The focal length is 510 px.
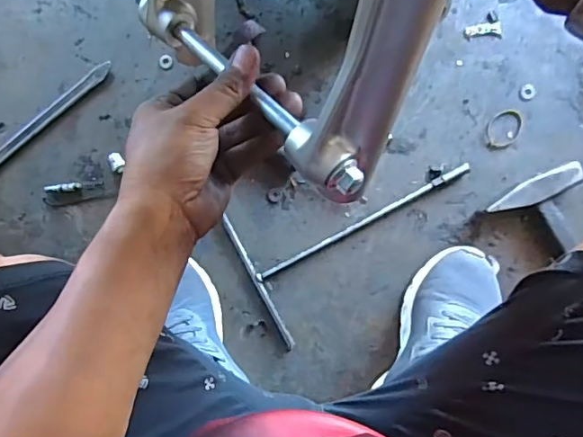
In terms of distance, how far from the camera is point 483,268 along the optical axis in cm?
65.1

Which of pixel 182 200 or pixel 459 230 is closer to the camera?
pixel 182 200

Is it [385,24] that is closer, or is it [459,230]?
[385,24]

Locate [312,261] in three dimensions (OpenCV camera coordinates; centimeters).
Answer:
(2.4, 5.7, 69.0)

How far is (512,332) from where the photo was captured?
372 mm

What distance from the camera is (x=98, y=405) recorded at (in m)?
0.268

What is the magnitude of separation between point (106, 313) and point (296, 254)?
422 mm

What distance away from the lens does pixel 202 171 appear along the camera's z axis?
303 mm

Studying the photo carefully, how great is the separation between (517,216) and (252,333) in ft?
1.197

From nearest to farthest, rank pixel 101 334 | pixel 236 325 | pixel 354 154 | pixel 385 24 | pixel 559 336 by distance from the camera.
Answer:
pixel 385 24, pixel 101 334, pixel 354 154, pixel 559 336, pixel 236 325

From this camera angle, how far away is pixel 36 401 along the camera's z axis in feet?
0.826

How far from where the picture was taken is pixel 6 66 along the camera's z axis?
2.159ft

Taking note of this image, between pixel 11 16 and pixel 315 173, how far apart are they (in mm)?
591

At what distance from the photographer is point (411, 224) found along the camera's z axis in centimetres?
69.7

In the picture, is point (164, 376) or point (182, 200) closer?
point (182, 200)

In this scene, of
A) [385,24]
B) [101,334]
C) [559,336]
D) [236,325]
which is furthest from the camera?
[236,325]

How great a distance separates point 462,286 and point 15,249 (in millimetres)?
581

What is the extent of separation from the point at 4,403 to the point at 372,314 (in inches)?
19.94

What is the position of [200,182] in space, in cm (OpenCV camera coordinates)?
(-5.6, -2.2, 30.3)

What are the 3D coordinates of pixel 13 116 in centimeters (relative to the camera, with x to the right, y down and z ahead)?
(-38.3, -14.2, 65.6)

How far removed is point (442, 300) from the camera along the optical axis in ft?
2.108

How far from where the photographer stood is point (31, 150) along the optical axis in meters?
0.664

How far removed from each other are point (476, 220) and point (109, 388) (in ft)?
1.805
